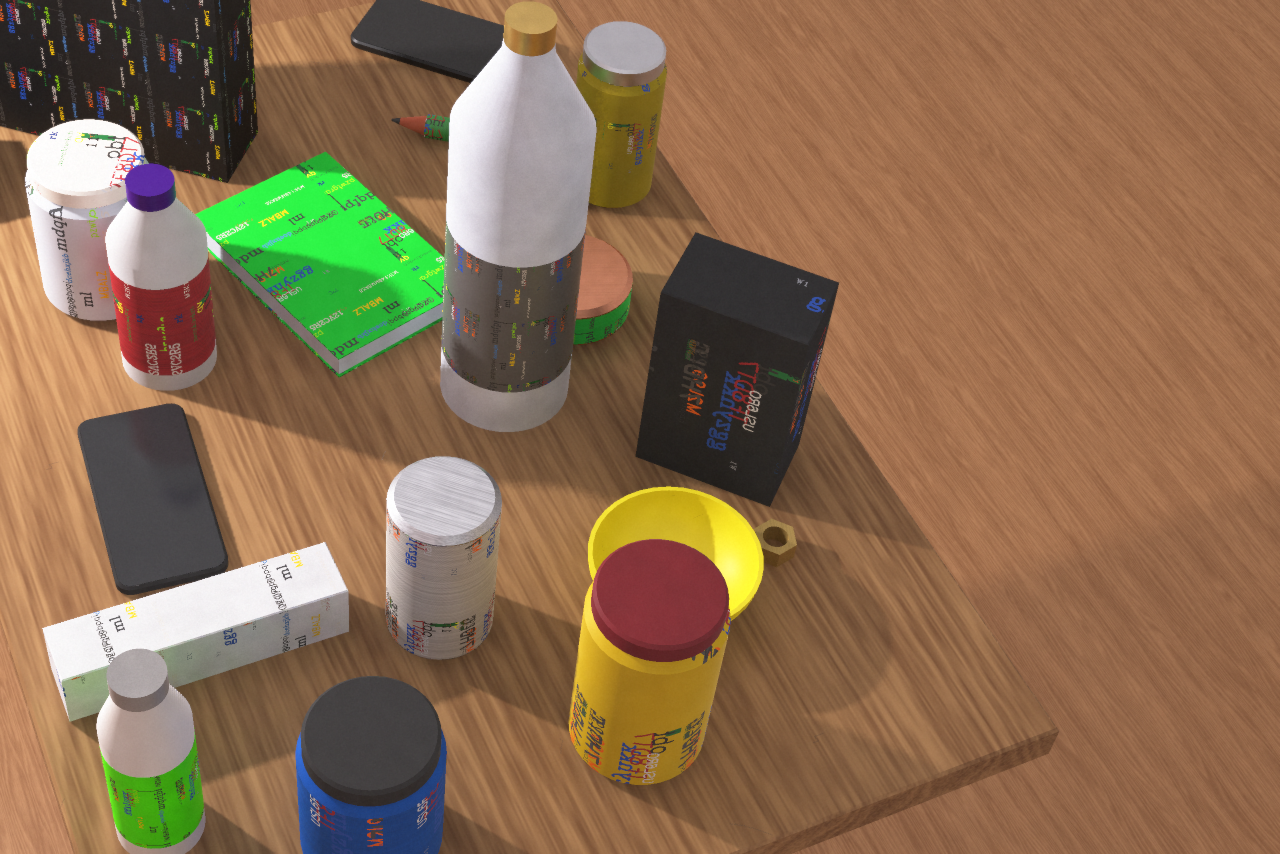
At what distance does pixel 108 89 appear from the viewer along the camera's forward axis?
4.664 feet

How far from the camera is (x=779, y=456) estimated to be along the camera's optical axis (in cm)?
127.2

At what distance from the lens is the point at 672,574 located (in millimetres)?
1089

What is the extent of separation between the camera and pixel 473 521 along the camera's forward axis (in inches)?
44.23

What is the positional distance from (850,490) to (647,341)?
0.18m

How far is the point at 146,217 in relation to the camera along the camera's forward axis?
122.9 cm

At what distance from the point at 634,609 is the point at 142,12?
58.9 cm

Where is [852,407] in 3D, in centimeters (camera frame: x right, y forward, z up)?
(27.8, 259.1, 2.6)

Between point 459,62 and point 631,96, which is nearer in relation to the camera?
point 631,96

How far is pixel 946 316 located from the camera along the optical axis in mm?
2720

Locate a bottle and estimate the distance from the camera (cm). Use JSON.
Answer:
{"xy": [161, 284], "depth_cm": 125.0}

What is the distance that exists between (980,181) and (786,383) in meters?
1.77

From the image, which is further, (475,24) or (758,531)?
(475,24)

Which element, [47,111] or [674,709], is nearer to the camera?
[674,709]

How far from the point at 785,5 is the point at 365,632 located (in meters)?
2.13

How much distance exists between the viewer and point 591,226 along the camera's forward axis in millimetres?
1471

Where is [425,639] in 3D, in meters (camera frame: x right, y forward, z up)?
(-0.129, 1.185, -0.127)

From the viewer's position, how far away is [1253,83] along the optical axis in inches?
123.52

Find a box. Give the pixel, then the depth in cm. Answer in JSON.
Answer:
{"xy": [203, 625], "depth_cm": 115.3}
